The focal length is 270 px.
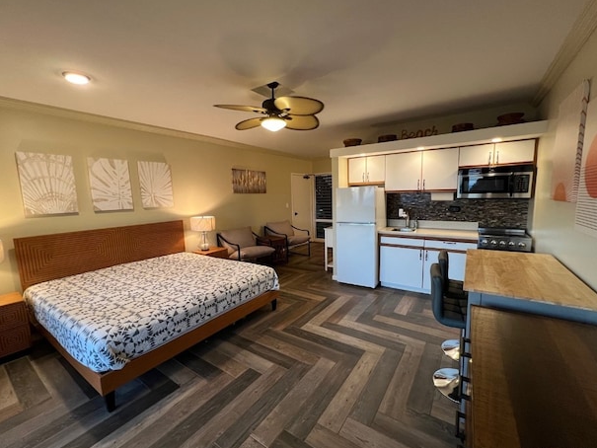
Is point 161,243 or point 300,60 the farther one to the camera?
point 161,243

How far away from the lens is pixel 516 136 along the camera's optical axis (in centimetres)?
302

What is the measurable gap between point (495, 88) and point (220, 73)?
2.69 meters

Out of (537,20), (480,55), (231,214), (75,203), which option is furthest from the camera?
(231,214)

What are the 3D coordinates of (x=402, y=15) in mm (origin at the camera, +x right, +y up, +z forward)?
(597, 1204, 1555)

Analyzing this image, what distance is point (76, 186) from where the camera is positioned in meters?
3.22

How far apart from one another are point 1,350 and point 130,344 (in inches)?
62.7

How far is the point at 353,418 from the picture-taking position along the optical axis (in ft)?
5.80

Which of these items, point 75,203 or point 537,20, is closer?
point 537,20

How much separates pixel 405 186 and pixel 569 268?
218cm

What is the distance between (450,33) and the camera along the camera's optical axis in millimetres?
1742

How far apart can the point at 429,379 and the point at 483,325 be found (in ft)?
3.35

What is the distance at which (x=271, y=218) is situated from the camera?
6291 mm

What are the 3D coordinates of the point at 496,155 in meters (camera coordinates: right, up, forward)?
(2.42, 0.84, 3.27)

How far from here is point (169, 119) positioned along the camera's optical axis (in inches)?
138

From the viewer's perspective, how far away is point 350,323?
3.03 meters

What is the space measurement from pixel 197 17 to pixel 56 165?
2.69m

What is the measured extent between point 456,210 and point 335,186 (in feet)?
5.94

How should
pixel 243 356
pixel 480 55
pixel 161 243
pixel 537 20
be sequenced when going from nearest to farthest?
pixel 537 20
pixel 480 55
pixel 243 356
pixel 161 243

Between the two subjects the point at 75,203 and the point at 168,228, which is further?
the point at 168,228

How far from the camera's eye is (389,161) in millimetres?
3969

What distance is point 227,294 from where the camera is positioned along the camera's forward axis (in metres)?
2.70

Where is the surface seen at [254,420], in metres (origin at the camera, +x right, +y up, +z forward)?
(-0.30, -1.31, 1.77)
